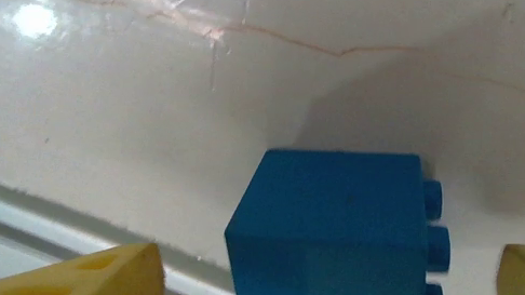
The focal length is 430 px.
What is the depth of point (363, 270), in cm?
7.9
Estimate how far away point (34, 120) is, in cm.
11.6
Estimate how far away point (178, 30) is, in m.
0.098
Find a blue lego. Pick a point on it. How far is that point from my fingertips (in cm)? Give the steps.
Where the fingertips would meet: pixel (331, 265), depth ≈ 9.4 cm
Blue lego: pixel (333, 245), depth ≈ 7.8 cm
Forward = object depth − fingertip depth = 7.8 − 9.4 = -1.6 cm
Right of the fingertips ≈ 0.0 cm
Down from the fingertips ≈ -0.9 cm
Total distance = √(forward² + right² + down²) = √((-1.6)² + 0.0² + (-0.9)²) = 1.8 cm
